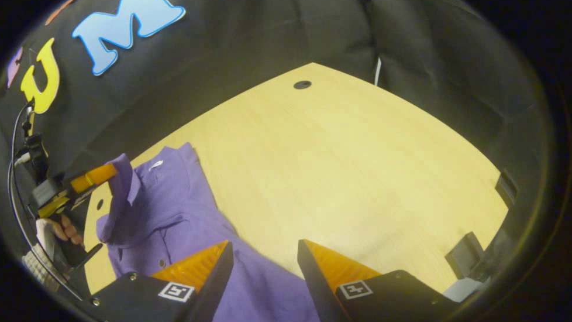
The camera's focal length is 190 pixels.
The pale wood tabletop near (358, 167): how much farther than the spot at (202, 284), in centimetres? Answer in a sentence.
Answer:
Seen from the camera, the pale wood tabletop near (358, 167) lies further off than the spot at (202, 284) by about 21.8 centimetres.
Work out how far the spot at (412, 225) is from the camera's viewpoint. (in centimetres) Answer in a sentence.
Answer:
The depth of the spot at (412, 225) is 20.4 centimetres.
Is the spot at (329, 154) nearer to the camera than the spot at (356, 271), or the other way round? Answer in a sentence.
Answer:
Between the spot at (356, 271) and the spot at (329, 154), the one more in the foreground is the spot at (356, 271).
